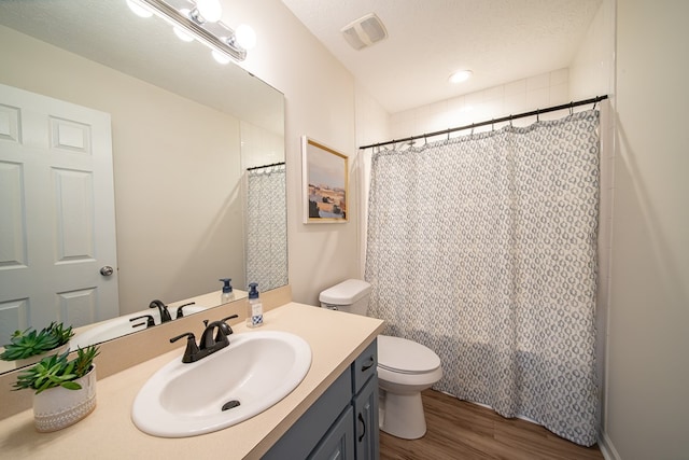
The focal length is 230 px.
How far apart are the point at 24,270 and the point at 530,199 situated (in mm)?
2043

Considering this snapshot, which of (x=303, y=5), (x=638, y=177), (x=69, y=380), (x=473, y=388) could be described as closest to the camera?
(x=69, y=380)

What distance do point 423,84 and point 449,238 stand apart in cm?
134

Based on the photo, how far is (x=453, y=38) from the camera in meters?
1.48

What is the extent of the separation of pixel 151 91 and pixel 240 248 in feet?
2.08

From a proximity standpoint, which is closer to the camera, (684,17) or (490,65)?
(684,17)

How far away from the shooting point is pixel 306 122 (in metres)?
1.41

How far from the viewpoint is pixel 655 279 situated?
2.93ft

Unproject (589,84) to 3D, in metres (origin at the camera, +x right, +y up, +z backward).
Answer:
(1.50, 0.89, -1.42)

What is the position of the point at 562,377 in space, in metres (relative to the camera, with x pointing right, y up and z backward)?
(1.21, -0.82, -1.29)

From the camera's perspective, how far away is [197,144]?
88 centimetres

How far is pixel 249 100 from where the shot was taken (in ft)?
3.52

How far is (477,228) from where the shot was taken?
1519 millimetres

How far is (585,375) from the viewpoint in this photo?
1.23m

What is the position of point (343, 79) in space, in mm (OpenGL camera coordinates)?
(-4, 1138, -1747)

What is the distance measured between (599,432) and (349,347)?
1612 millimetres

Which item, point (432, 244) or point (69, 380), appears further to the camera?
point (432, 244)

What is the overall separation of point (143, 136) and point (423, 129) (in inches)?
89.3

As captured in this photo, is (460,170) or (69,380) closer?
(69,380)

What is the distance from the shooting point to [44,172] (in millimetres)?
566

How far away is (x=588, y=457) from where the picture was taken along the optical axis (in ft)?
3.89

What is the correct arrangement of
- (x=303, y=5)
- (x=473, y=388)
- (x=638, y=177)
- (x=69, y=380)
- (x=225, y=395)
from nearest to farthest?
(x=69, y=380) → (x=225, y=395) → (x=638, y=177) → (x=303, y=5) → (x=473, y=388)

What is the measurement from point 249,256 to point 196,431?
696mm
